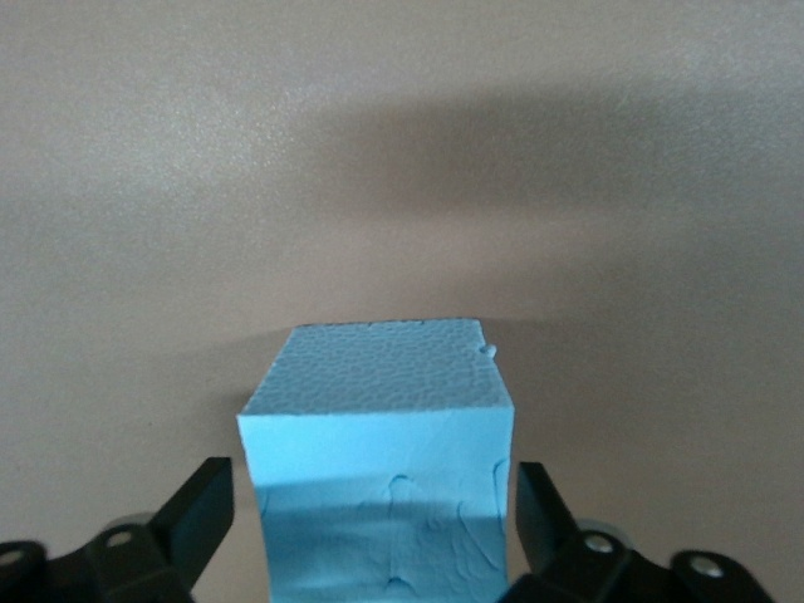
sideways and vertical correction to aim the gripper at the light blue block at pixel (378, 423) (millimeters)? Right by 5 mm; up by 44 mm
